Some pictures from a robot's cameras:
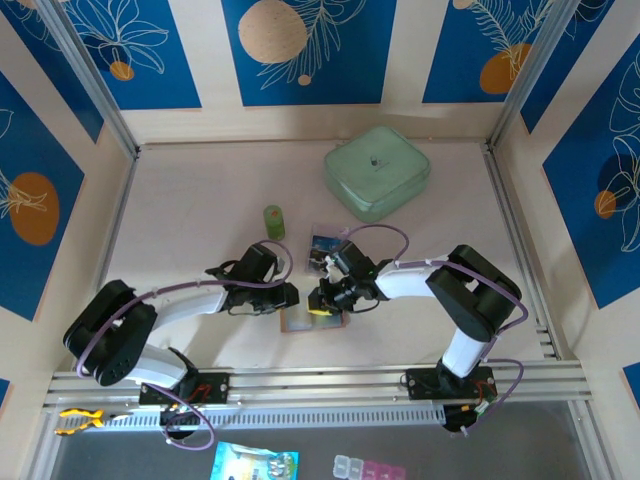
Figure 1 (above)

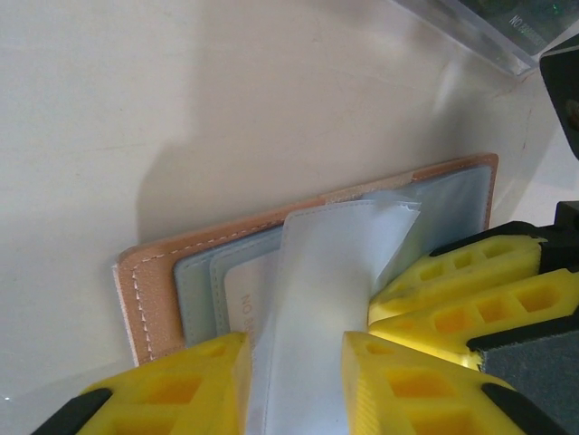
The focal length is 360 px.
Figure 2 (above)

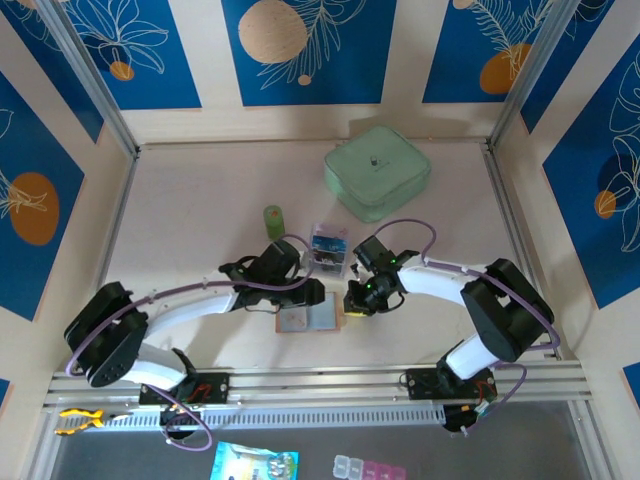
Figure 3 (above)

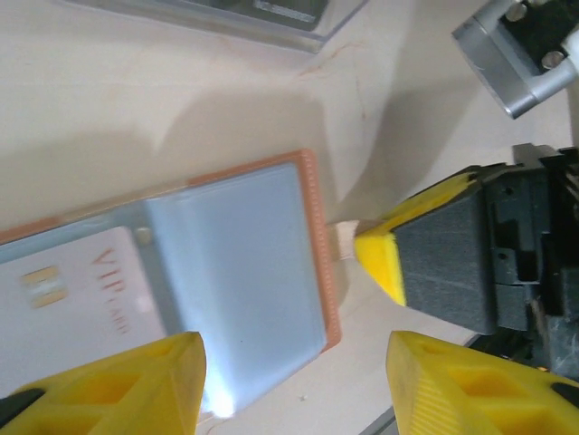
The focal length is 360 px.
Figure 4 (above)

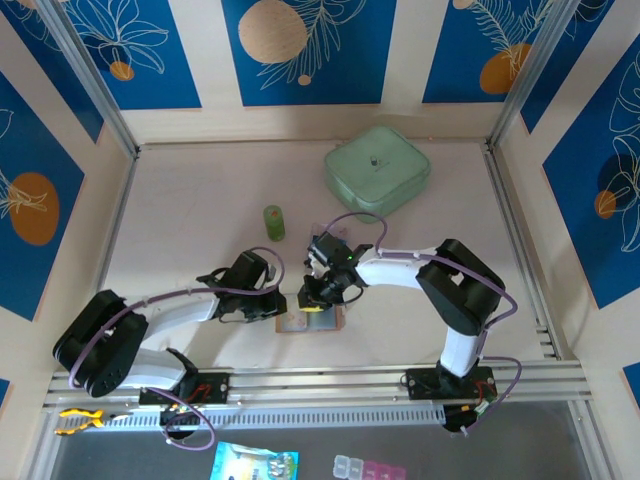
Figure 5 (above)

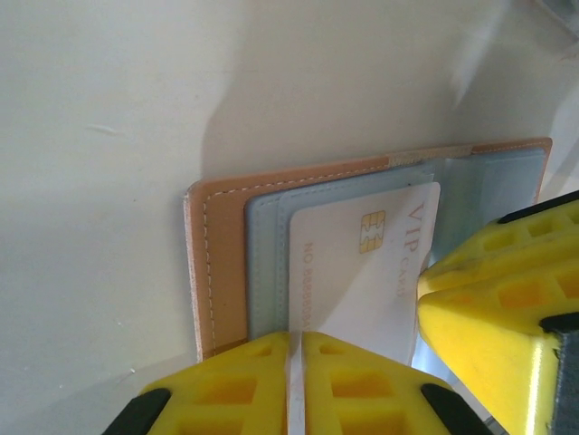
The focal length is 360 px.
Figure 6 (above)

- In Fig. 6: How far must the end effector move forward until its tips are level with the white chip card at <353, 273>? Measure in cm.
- About 1.4 cm.
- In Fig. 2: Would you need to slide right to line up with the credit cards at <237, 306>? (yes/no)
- No.
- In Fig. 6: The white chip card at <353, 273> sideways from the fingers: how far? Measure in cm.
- Right by 1.6 cm.
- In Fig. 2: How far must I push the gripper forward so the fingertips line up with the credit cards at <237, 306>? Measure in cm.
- About 0.8 cm.
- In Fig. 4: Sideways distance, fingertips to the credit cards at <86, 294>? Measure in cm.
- Left by 6.8 cm.
